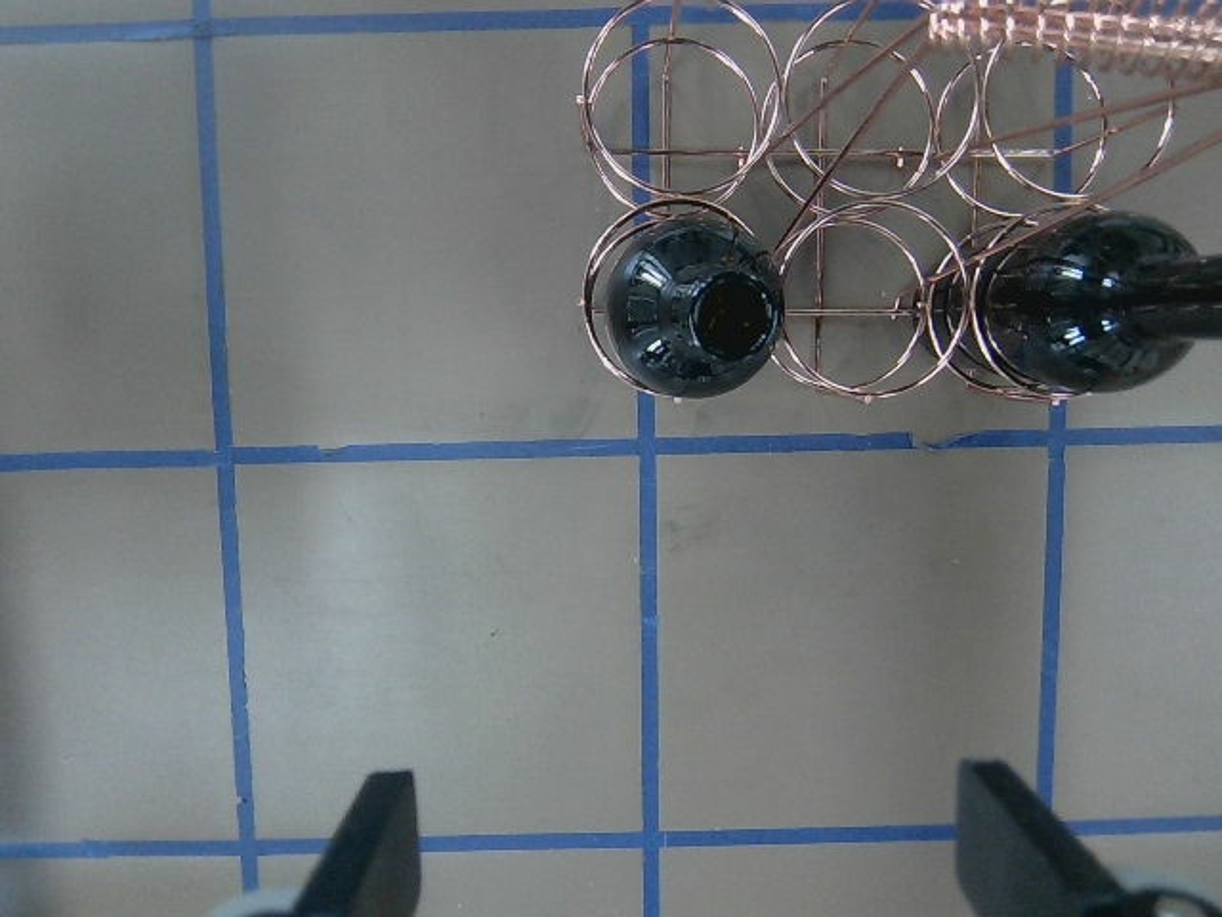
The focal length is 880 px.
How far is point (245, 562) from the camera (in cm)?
51.2
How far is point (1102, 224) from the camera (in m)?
0.34
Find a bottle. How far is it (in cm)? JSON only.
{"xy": [694, 285], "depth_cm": 25.4}
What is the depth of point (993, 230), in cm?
48.7
